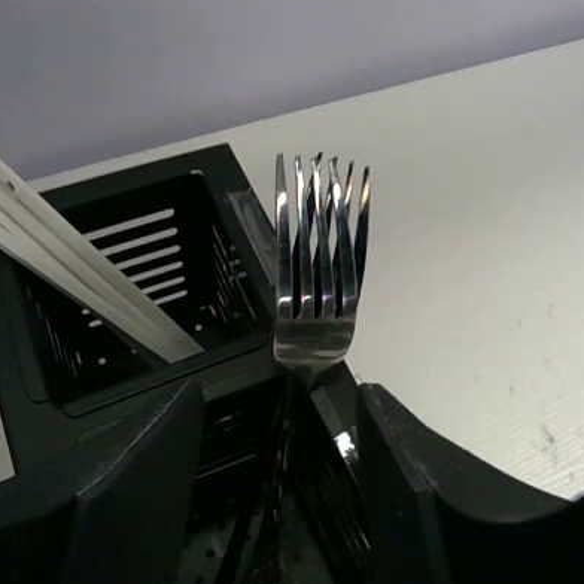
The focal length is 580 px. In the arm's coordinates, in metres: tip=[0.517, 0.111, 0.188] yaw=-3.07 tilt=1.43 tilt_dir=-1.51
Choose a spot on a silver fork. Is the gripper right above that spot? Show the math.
Silver fork: pixel (318, 267)
Going straight down, the gripper lands at: (271, 473)
Gap right in the picture ≈ 0.009 m
Gap up in the picture ≈ 0.033 m
Picture right, in the arm's axes = (cos(yaw), sin(yaw)) = (cos(-3.07), sin(-3.07)) = (-0.997, -0.072)
Picture up, in the arm's axes = (-sin(yaw), cos(yaw)) = (0.072, -0.997)
Move = gap right × picture right + gap up × picture up = 0.009 × (-0.997, -0.072) + 0.033 × (0.072, -0.997) = (-0.007, -0.034) m
Goal = tip + move = (0.517, 0.111) + (-0.007, -0.034) = (0.510, 0.077) m
Length of the move = √((-0.007)² + (-0.034)²) = 0.035 m
Lined up (within 0.02 m)? 0.035 ≥ 0.02, so no
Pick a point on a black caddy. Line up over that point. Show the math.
Black caddy: pixel (67, 327)
Going straight down, the gripper lands at: (271, 473)
Gap right in the picture ≈ -0.085 m
Gap up in the picture ≈ 0.058 m
Picture right, in the arm's axes = (cos(yaw), sin(yaw)) = (cos(-3.07), sin(-3.07)) = (-0.997, -0.072)
Picture up, in the arm's axes = (-sin(yaw), cos(yaw)) = (0.072, -0.997)
Move = gap right × picture right + gap up × picture up = -0.085 × (-0.997, -0.072) + 0.058 × (0.072, -0.997) = (0.089, -0.052) m
Goal = tip + move = (0.517, 0.111) + (0.089, -0.052) = (0.606, 0.059) m
Length of the move = √(0.089² + (-0.052)²) = 0.103 m
Already lined up (within 0.02 m)? 0.103 ≥ 0.02, so no
